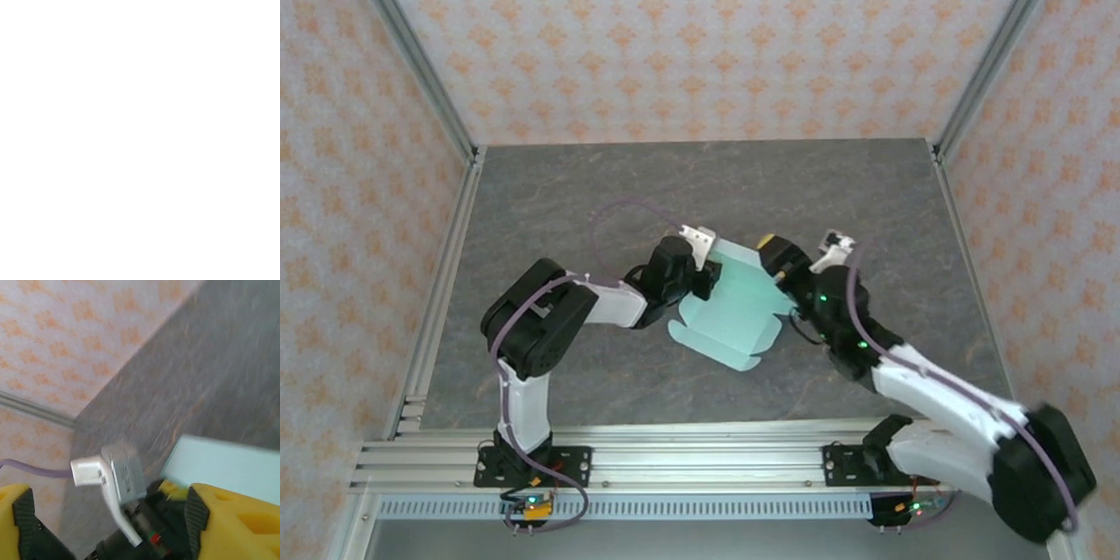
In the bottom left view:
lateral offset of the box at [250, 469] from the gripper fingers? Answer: 8.2 centimetres right
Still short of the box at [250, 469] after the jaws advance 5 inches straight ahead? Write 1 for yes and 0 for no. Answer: 0
